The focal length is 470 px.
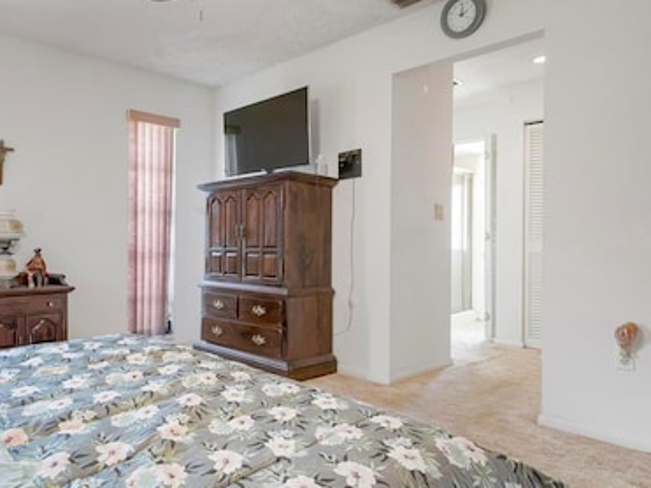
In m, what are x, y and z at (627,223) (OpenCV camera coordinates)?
(1.50, -0.11, 2.82)

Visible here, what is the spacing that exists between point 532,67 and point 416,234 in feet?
6.65

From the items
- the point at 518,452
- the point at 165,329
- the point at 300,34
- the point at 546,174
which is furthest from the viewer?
the point at 165,329

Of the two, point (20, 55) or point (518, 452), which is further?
point (20, 55)

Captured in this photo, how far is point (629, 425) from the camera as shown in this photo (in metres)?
2.80

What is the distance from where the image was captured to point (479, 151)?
20.8ft

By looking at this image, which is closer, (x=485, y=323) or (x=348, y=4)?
(x=348, y=4)

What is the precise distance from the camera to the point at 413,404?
319 centimetres

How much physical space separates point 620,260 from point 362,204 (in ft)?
5.34

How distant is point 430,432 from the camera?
49.9 inches

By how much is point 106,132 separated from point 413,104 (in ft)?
8.43

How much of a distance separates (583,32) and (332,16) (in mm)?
1523

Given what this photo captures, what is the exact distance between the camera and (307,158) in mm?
3784

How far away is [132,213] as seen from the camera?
13.7 feet

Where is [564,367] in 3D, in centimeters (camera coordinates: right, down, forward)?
(129, 70, 299)

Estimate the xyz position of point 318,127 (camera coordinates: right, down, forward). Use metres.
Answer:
(-0.10, -0.99, 4.08)

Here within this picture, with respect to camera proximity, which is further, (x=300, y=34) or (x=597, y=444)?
(x=300, y=34)

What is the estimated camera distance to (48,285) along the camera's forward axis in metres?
3.27

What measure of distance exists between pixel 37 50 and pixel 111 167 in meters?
1.09

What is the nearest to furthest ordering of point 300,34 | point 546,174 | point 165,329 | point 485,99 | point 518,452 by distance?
point 518,452, point 546,174, point 300,34, point 165,329, point 485,99

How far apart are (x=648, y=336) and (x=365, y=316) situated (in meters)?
1.65

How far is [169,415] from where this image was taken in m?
1.20

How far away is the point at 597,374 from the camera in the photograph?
290cm
